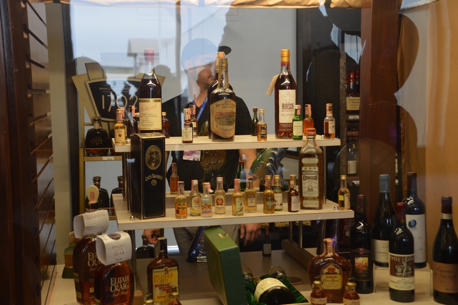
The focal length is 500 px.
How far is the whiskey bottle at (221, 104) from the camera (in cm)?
198.3
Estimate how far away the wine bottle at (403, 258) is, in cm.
194.6
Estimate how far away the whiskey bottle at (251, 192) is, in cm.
204.1
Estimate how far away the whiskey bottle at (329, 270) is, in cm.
196.6
